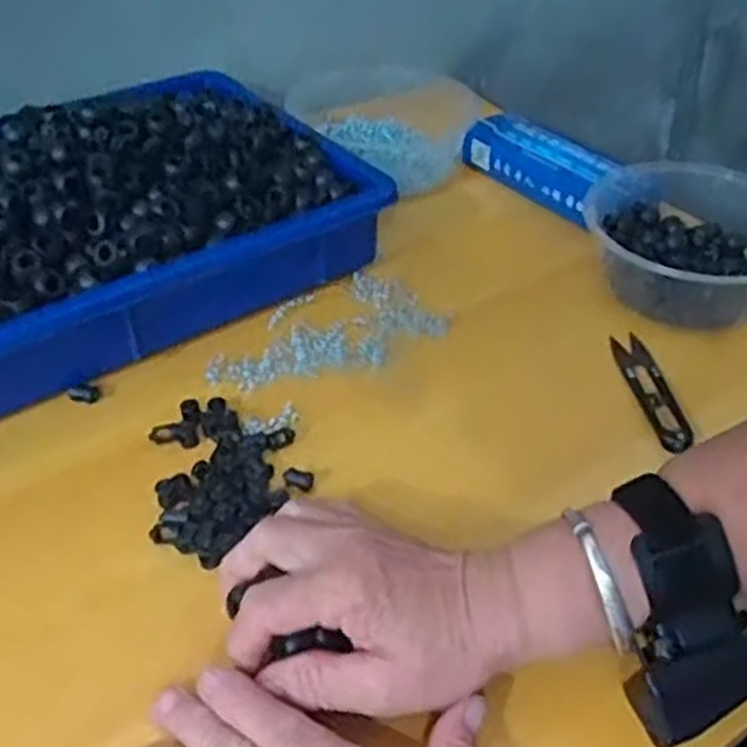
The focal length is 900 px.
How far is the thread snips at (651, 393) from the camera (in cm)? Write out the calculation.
Opposite edges: (613, 336), (679, 453)
True size ~ 7.6 cm
Apparent size = sqrt((679 - 613)**2 + (453 - 336)**2) = 134 px
Depth = focal length * true size / apparent size = 900 * 7.6 / 134 = 51.0 cm
